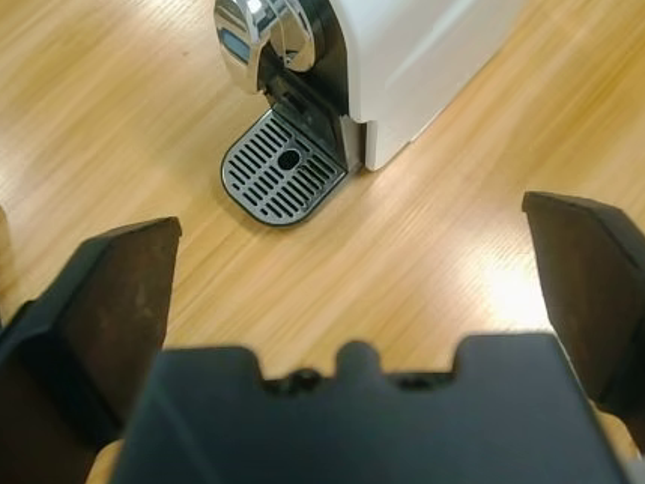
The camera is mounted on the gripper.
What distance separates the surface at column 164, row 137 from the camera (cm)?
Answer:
39.4 cm
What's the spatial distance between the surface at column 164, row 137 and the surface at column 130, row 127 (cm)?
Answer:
3.3 cm
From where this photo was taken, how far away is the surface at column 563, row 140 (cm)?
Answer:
37.1 cm
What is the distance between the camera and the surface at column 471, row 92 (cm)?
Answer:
38.7 cm
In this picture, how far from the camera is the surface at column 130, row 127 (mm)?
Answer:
399 mm
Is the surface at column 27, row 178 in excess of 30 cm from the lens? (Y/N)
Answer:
Y
